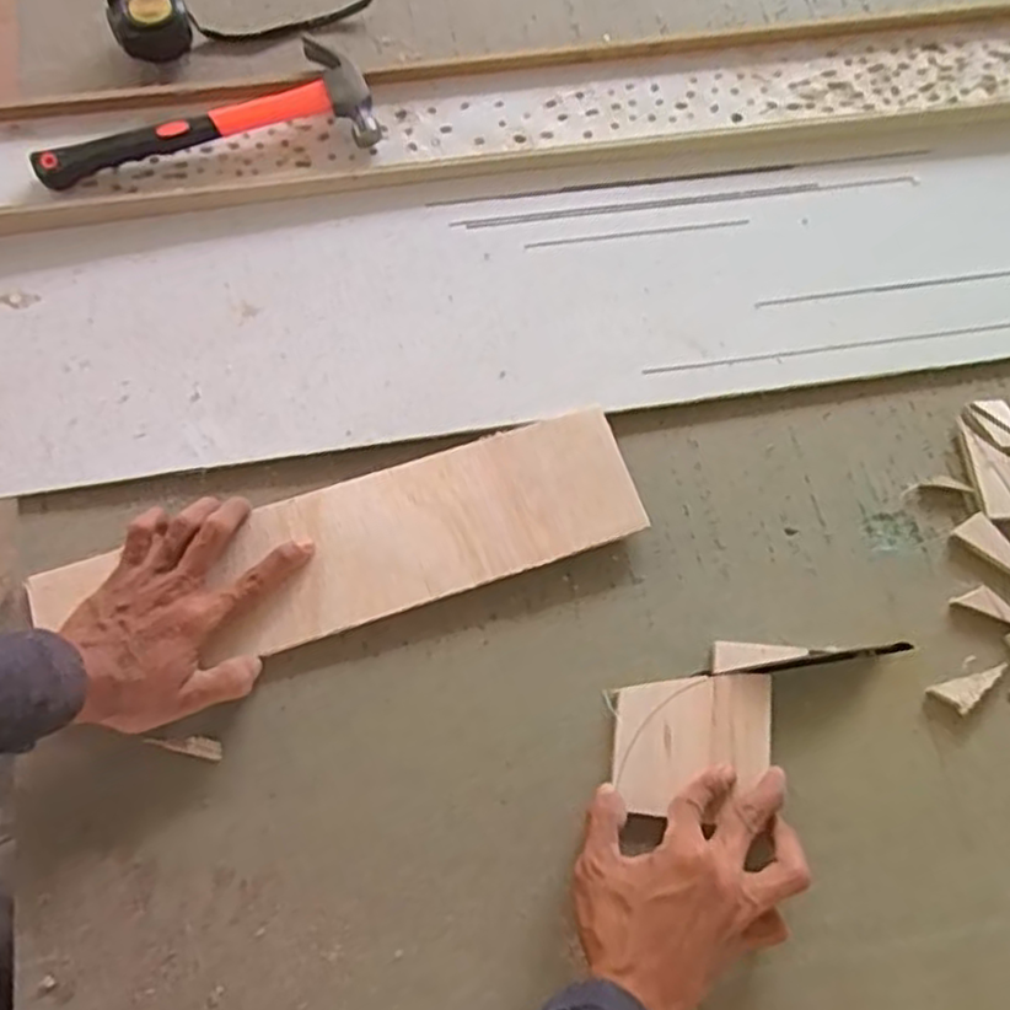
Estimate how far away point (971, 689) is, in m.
0.567
